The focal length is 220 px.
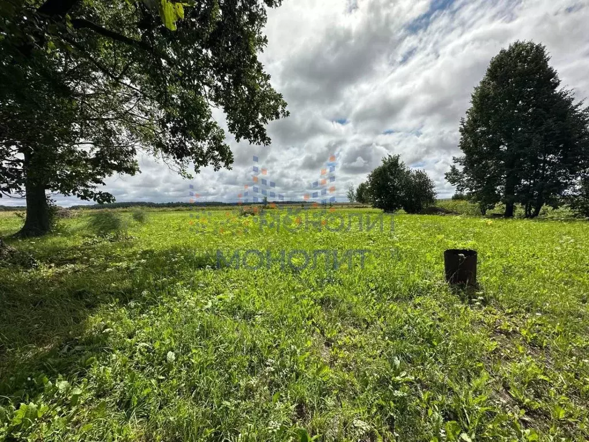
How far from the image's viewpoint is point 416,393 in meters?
2.03

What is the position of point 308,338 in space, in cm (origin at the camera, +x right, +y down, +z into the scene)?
(17, 145, 273)

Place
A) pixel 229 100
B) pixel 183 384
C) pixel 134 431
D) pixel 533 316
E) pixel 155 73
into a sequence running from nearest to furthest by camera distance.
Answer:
pixel 134 431 → pixel 183 384 → pixel 533 316 → pixel 155 73 → pixel 229 100

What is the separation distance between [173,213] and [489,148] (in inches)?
1389

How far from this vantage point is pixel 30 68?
326cm

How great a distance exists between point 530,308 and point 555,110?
2437 cm

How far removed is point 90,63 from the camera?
5793 mm

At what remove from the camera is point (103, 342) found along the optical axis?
2.53 m

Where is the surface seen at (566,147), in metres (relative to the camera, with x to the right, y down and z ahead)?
(21.61, -5.82, 17.42)

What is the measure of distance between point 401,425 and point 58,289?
214 inches

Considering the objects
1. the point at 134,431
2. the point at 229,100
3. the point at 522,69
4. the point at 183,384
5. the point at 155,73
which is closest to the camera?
the point at 134,431

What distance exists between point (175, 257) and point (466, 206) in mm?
34014

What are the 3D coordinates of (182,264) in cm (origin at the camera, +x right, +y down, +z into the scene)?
(-269, 104, 528)

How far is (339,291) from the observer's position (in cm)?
386

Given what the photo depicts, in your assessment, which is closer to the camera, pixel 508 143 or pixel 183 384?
pixel 183 384

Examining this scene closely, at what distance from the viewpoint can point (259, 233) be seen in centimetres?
977

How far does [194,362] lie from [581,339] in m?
4.50

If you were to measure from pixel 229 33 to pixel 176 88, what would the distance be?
6.33 feet

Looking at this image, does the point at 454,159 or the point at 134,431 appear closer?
the point at 134,431

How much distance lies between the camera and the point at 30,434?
1.53 metres

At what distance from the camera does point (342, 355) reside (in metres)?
2.46

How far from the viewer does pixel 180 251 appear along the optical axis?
6.75 m

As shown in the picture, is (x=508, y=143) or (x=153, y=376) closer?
(x=153, y=376)
